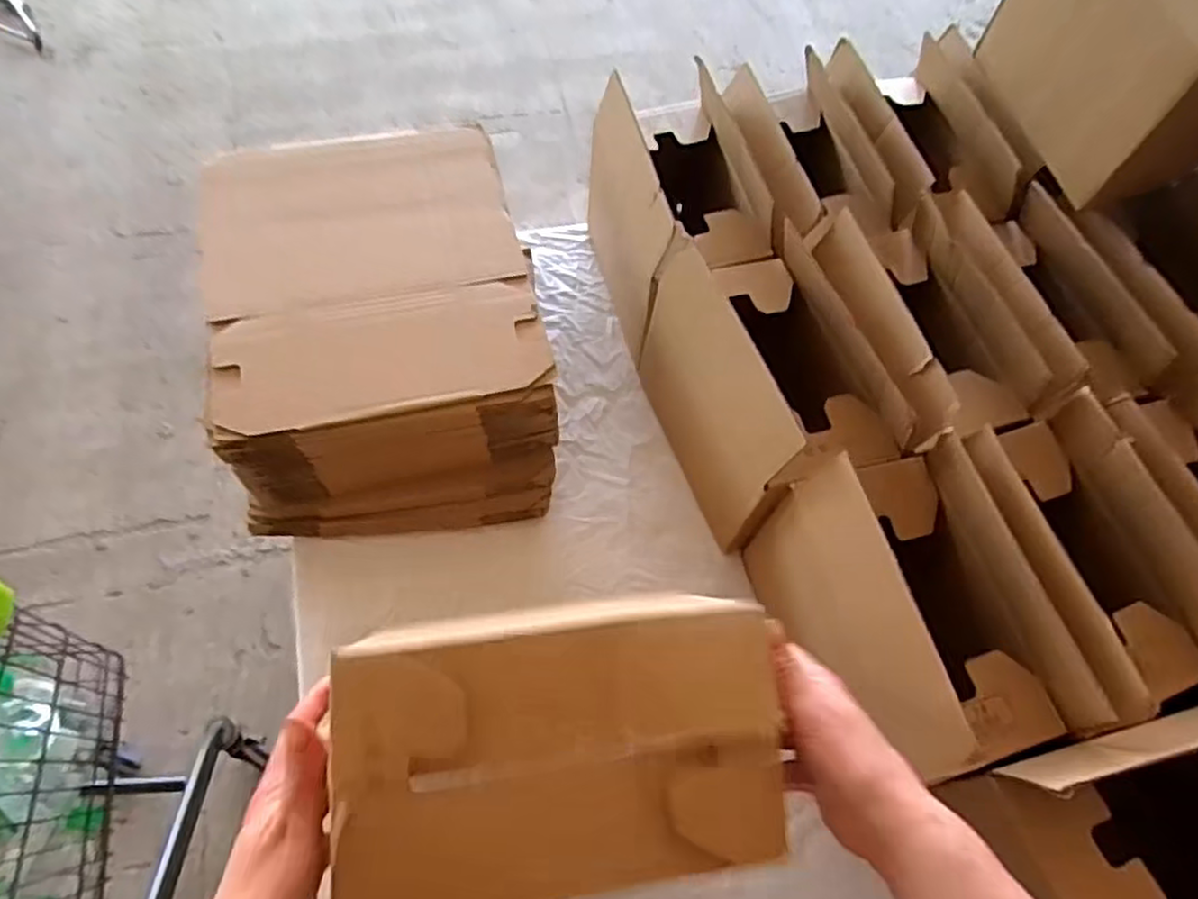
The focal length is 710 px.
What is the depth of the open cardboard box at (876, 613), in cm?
58.0
